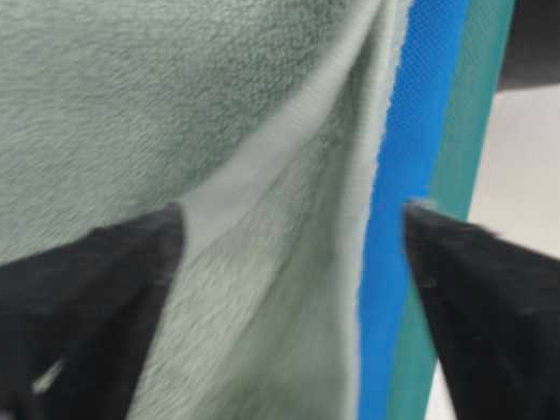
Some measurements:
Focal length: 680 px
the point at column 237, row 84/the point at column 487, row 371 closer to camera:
point at column 487, row 371
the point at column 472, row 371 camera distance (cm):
12.8
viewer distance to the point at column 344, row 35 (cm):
18.1
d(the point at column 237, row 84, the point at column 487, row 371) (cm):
10.4
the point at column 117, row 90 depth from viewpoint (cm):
19.5
